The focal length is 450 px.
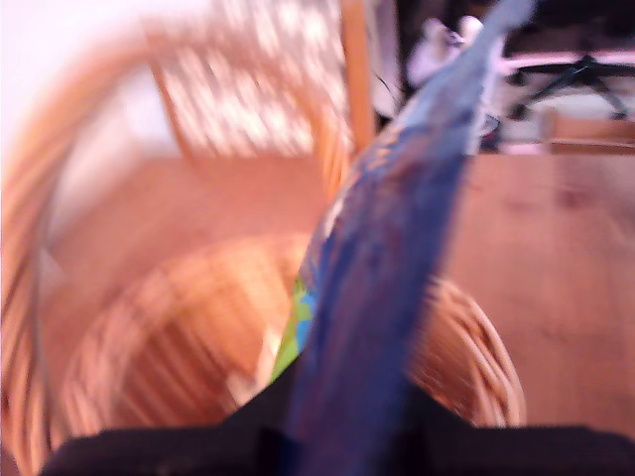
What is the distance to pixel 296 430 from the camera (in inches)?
3.11

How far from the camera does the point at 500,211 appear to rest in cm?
44.8

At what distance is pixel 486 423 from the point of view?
0.17 metres

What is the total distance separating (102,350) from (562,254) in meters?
0.36

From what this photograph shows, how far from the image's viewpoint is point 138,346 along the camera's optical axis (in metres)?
0.26

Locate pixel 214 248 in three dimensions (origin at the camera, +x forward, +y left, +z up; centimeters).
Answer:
(49.7, 12.1, -0.5)

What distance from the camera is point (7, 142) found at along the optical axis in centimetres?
55.0

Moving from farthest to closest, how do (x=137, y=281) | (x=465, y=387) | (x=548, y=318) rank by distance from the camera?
(x=137, y=281)
(x=548, y=318)
(x=465, y=387)

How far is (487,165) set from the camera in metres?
0.51

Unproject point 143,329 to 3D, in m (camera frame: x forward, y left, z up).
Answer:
(0.265, 0.106, -0.051)

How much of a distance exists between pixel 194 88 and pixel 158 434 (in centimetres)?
66.0

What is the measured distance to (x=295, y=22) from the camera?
1.797 feet

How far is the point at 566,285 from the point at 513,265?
44 millimetres

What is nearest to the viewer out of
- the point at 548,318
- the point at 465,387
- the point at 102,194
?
the point at 465,387

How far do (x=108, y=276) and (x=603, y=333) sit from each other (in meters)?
0.47

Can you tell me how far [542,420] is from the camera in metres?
0.29

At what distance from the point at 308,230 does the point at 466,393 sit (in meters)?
0.31

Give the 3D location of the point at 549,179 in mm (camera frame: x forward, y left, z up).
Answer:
(471, -234, 66)

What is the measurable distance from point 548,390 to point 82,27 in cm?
70.7

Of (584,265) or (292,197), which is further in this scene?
(292,197)

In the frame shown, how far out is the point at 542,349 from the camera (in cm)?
32.4

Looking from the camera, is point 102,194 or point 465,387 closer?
point 465,387
